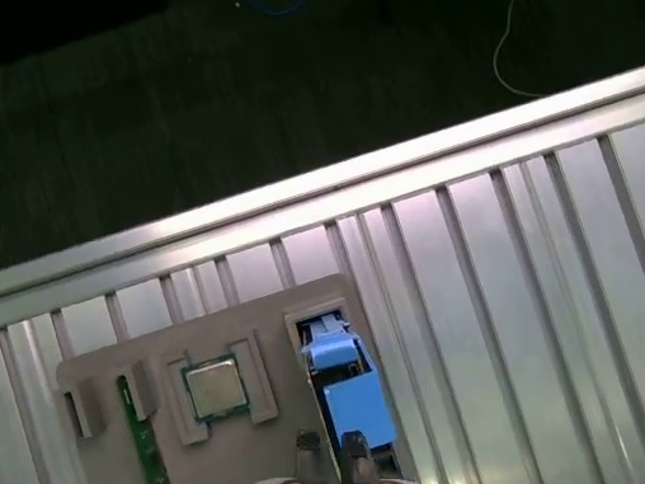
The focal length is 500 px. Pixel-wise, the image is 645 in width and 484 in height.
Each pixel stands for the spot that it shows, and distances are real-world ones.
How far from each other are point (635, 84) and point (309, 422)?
0.321 meters

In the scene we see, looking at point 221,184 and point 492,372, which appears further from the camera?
point 221,184

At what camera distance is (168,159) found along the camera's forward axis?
45.18 inches

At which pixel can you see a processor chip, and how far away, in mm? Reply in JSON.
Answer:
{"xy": [211, 389], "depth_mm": 315}

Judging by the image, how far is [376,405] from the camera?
18.5 cm

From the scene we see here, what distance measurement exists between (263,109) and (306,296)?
0.905m

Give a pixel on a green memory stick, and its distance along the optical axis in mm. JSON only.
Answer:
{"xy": [149, 469], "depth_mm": 303}

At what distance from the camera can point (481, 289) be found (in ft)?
1.132

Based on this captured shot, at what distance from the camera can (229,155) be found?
1.153 meters

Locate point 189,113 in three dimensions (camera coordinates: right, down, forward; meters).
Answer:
(-0.310, -0.299, 1.155)

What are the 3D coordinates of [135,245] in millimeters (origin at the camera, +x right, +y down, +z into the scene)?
(-128, 3, 336)

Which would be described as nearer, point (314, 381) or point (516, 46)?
point (314, 381)

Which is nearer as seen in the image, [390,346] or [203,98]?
[390,346]

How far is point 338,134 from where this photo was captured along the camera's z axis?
116.5cm

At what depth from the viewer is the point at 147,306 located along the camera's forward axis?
0.336 m

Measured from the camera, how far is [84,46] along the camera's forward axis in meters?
1.151

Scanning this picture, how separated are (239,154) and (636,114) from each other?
2.973 feet

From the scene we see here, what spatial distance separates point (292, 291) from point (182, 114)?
0.935 meters

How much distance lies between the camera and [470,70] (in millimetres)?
1188
